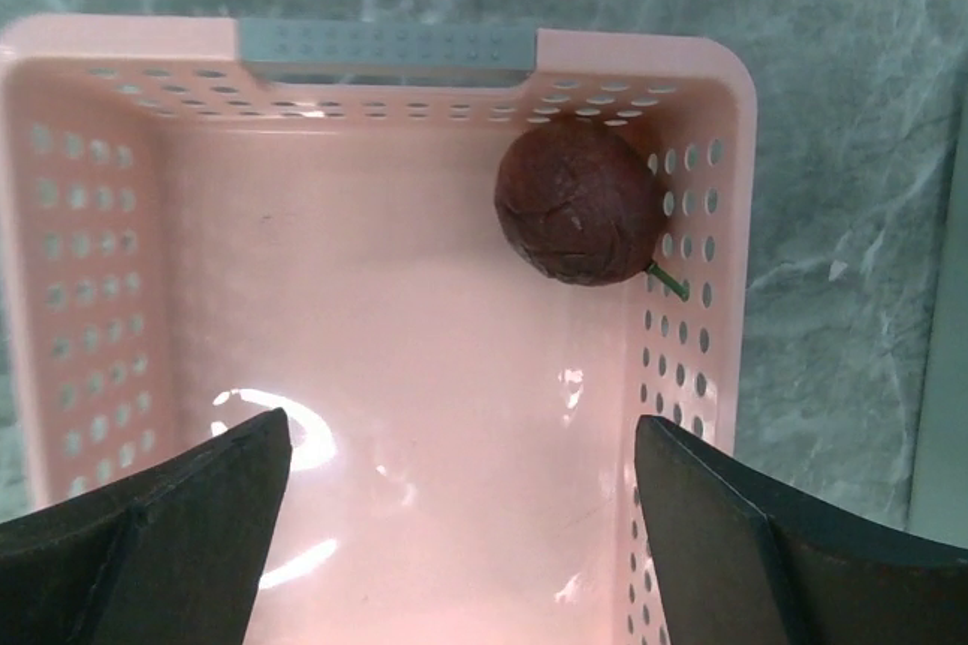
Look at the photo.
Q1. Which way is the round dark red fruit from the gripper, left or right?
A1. right

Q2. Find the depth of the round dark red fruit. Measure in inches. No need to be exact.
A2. 8 inches

